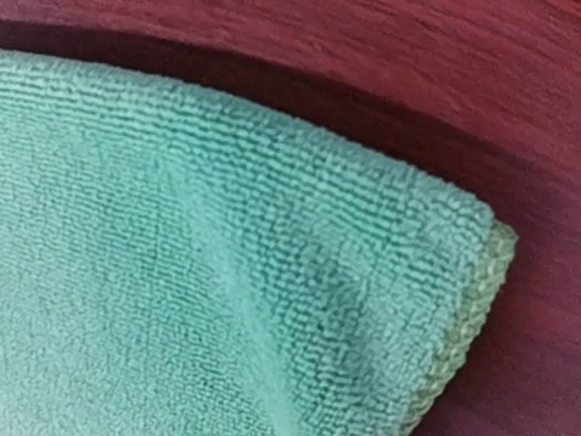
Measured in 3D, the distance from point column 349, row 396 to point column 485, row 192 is 4.1 centimetres.
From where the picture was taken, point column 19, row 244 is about 9.5 centimetres away.
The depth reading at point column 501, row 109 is 7.2 centimetres.
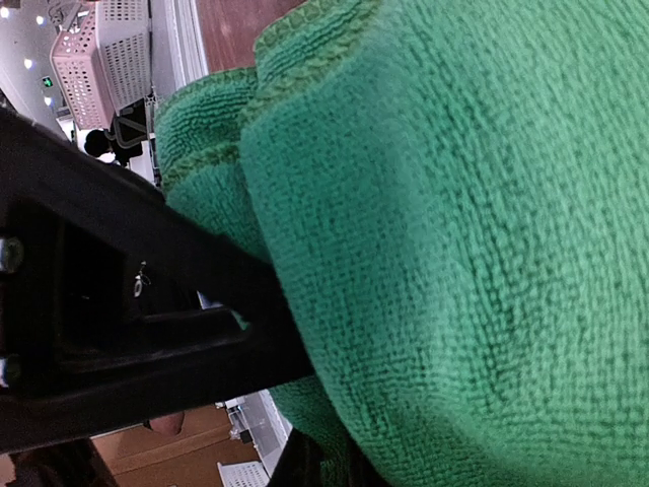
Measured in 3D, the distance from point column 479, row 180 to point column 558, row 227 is 1.2 centimetres.
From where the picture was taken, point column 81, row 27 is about 43.7 centimetres away.
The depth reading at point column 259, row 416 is 40.6 centimetres.
